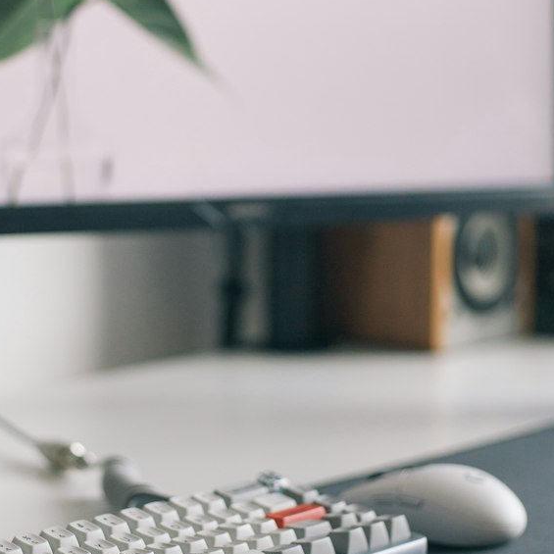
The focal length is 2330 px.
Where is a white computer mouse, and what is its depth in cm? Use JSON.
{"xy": [447, 504], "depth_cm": 126.7}
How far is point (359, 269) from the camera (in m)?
1.96
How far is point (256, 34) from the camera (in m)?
1.65
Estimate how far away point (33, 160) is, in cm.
153.4
